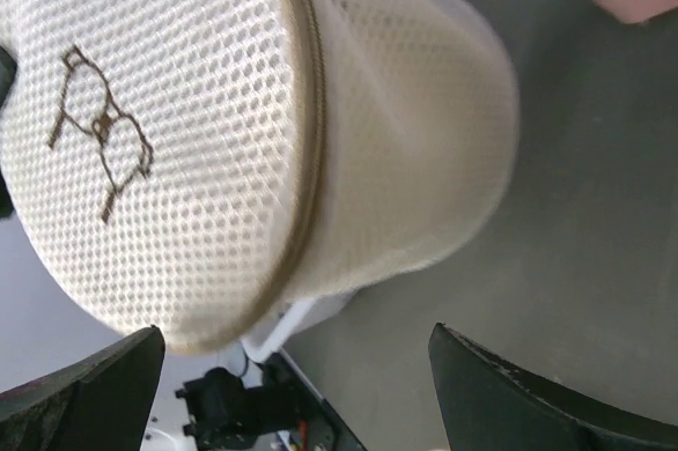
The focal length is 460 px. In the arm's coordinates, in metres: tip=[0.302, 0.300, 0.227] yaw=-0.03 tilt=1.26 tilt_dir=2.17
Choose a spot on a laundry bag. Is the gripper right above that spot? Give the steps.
Laundry bag: at (221, 157)
Going straight down, the gripper lands at: (629, 314)
Offset right in the picture ≈ 0.005 m (measured in the arm's xy plane; from this camera angle, the point appears left of the landing spot)
Offset up in the picture ≈ 0.054 m
Picture right, in the arm's axes = (cos(yaw), sin(yaw)) = (cos(-0.03), sin(-0.03)) = (1.000, -0.030)
Picture up, in the arm's axes = (-sin(yaw), cos(yaw)) = (0.030, 1.000)
Move = offset right × picture right + offset up × picture up = 0.005 × (1.000, -0.030) + 0.054 × (0.030, 1.000) = (0.007, 0.054) m
Goal = tip + move = (0.302, 0.300) + (0.007, 0.054) = (0.309, 0.354) m
Distance to move = √(0.007² + 0.054²) = 0.054 m
Lined up (within 0.02 m)? 0.054 ≥ 0.02, so no
